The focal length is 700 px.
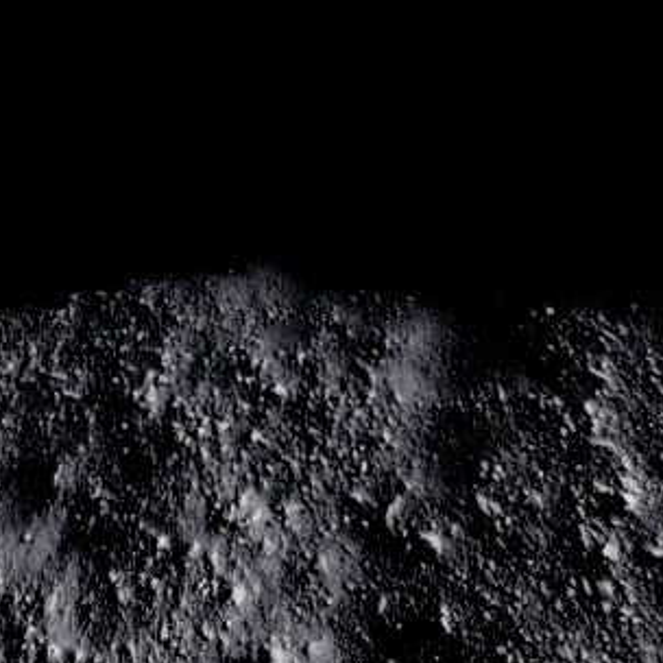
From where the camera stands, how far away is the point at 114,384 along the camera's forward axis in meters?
4.80

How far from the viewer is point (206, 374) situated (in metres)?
4.74

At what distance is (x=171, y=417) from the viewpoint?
4.56m

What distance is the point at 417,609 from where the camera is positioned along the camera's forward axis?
3.71 metres

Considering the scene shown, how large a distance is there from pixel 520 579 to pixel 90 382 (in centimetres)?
298

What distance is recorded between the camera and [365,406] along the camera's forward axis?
4.45 meters

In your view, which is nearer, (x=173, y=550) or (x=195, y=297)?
(x=173, y=550)

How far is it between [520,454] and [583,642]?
3.15ft

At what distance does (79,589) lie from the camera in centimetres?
395

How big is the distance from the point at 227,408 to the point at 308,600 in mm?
1280

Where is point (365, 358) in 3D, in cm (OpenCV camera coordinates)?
(21, 16, 468)

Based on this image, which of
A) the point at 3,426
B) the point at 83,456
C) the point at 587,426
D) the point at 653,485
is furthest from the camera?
the point at 3,426

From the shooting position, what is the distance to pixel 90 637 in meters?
3.80

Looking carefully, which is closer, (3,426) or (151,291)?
(3,426)

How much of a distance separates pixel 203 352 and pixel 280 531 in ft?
4.57

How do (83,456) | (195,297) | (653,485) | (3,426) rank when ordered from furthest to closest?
(195,297), (3,426), (83,456), (653,485)

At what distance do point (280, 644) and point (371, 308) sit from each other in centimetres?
218

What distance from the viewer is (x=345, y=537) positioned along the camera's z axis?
13.0 feet

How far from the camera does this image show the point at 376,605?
12.3ft

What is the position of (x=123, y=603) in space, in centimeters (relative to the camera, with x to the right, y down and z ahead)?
(-112, 141, 389)

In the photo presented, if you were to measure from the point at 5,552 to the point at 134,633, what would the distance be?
3.15 feet

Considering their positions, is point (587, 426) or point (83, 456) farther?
point (83, 456)

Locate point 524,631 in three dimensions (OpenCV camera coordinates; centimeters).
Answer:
(90, 139, 359)
